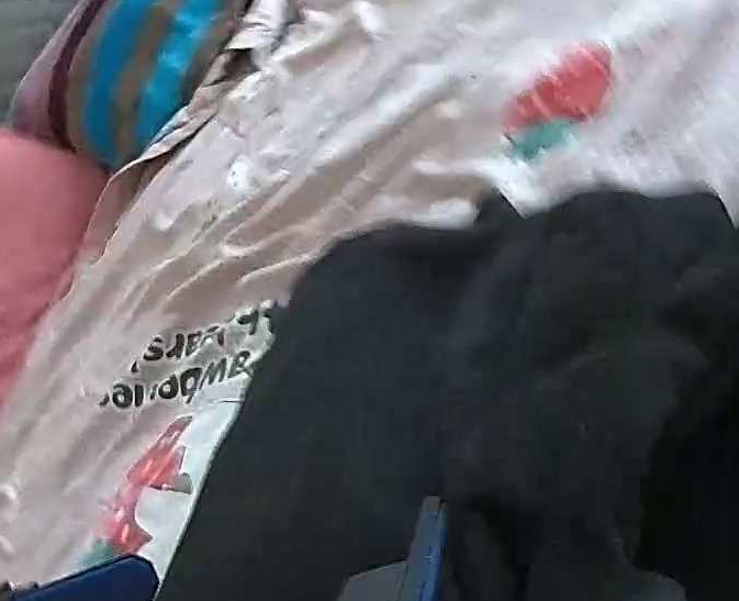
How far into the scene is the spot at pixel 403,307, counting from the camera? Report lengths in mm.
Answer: 206 millimetres
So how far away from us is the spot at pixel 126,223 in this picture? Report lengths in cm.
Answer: 68.8 centimetres
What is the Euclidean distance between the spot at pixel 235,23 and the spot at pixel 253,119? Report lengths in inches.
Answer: 11.2 inches
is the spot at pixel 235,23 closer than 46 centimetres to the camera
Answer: No
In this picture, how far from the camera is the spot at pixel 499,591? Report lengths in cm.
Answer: 10.3 centimetres
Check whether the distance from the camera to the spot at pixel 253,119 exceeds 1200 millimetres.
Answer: No
